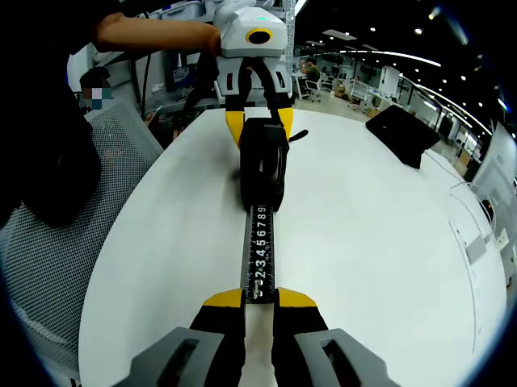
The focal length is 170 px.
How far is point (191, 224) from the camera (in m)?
0.175
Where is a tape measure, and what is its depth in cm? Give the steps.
Pixel: (259, 246)
Endpoints: (244, 254), (273, 254)
Size in the image = 273 - 244 = 29 px
Physical size ~ 2.4 cm
Distance = focal length * physical size / size in the image = 170 * 2.4 / 29 = 14.1 cm
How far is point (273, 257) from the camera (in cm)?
13.6
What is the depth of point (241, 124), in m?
0.178
